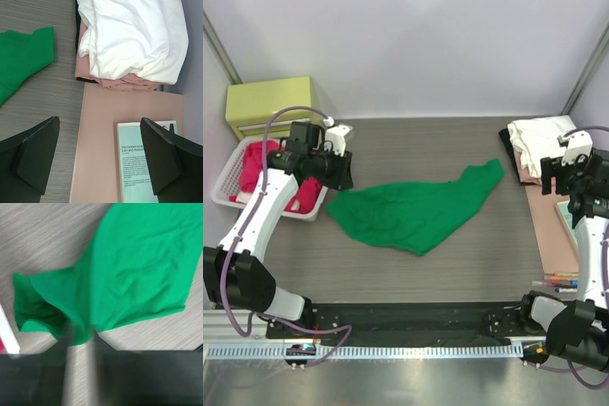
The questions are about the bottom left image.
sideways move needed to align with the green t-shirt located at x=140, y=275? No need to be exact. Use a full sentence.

The sideways correction needed to align the end effector with the green t-shirt located at x=140, y=275 is 114 millimetres to the right.

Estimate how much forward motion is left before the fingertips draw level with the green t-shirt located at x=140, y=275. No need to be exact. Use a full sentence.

The approach depth from the fingertips to the green t-shirt located at x=140, y=275 is about 176 millimetres.

